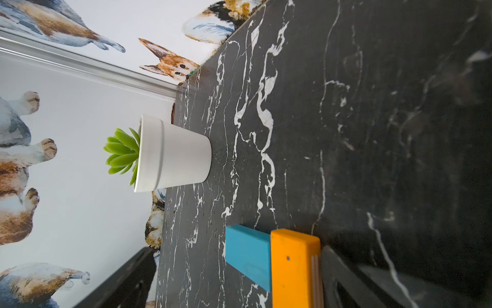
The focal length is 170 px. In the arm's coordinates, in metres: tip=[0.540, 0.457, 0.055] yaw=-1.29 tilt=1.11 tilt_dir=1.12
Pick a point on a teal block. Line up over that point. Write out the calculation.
Teal block: pixel (246, 242)
Spot straight below the gripper: (268, 247)
Offset right in the image ~ -0.023 m
Offset up in the image ~ -0.002 m
Image right, in the arm's axes = (cos(yaw), sin(yaw)) = (cos(-1.29), sin(-1.29)) = (0.277, -0.961)
Image up, in the arm's axes = (-sin(yaw), cos(yaw)) = (0.961, 0.277)
Move = offset right * image right + offset up * image up = -0.023 * (0.277, -0.961) + (-0.002) * (0.961, 0.277) = (-0.008, 0.022) m
Target = tip + move = (0.540, 0.457) + (-0.008, 0.022) = (0.532, 0.479) m
Distance to move = sqrt((-0.008)**2 + 0.022**2) = 0.023 m
Lined up before the move (within 0.02 m)? 0.023 >= 0.02, so no
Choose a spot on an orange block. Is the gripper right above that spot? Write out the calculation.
Orange block: pixel (296, 248)
Spot straight below the gripper: (268, 247)
Offset right in the image ~ 0.021 m
Offset up in the image ~ 0.005 m
Image right, in the arm's axes = (cos(yaw), sin(yaw)) = (cos(-1.29), sin(-1.29)) = (0.277, -0.961)
Image up, in the arm's axes = (-sin(yaw), cos(yaw)) = (0.961, 0.277)
Move = offset right * image right + offset up * image up = 0.021 * (0.277, -0.961) + 0.005 * (0.961, 0.277) = (0.011, -0.019) m
Target = tip + move = (0.540, 0.457) + (0.011, -0.019) = (0.551, 0.438) m
Distance to move = sqrt(0.011**2 + (-0.019)**2) = 0.022 m
Lined up (within 0.02 m)? 0.022 >= 0.02, so no
